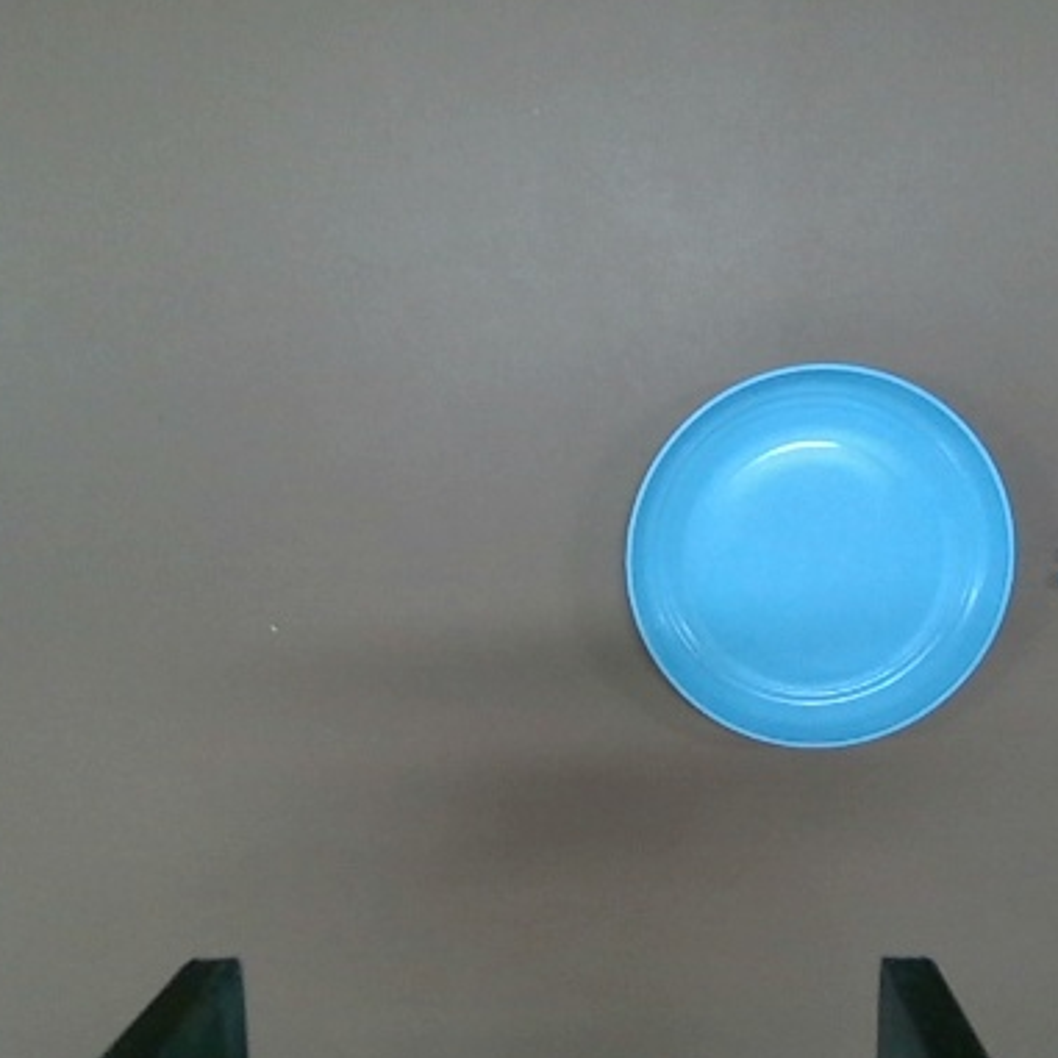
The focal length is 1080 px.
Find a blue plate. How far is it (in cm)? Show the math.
Position in the image: (820, 551)
Endpoints: (628, 555), (1012, 555)
Size in the image = 1012 - 628 = 384 px
True size ≈ 19.5 cm
Distance from the camera = focal length * true size / size in the image = 1080 * 19.5 / 384 = 54.8 cm
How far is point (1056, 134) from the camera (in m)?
0.536
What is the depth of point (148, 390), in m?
0.561
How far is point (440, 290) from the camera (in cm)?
55.2
